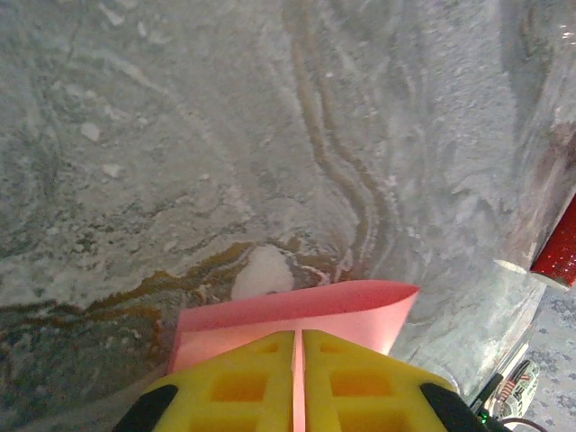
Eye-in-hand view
Straight-line distance, the tube at (558, 247) to the paper at (297, 307): 38.8cm.
The distance from the camera to the tube at (558, 247) exceeds that to the paper at (297, 307) by 26.8cm.
Checking the point at (246, 97) against the point at (450, 32), the one with less depth is the point at (246, 97).
The camera sees the point at (202, 286) at a depth of 8.0cm.
The point at (424, 47) is at a depth of 10.7cm.
The point at (253, 261) lies at roughly 8.9cm from the camera.
